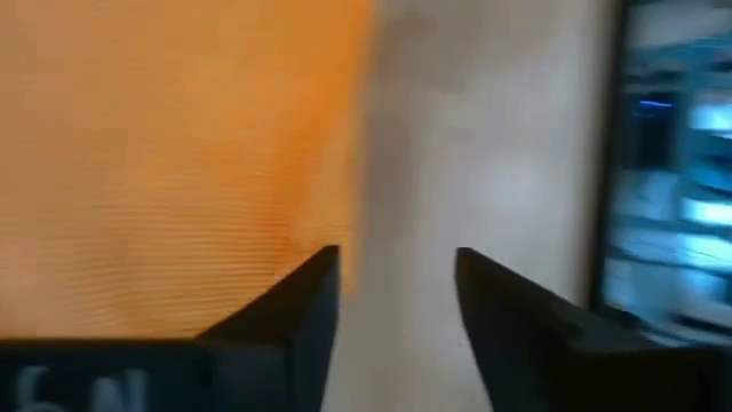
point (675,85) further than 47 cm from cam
No

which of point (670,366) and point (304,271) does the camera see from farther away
Point (304,271)

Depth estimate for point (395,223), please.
17.5 cm

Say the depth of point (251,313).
6.5 cm

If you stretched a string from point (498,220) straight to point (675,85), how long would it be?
24.7 cm

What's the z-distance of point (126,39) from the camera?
10.2 cm

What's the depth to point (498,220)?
23.6 cm

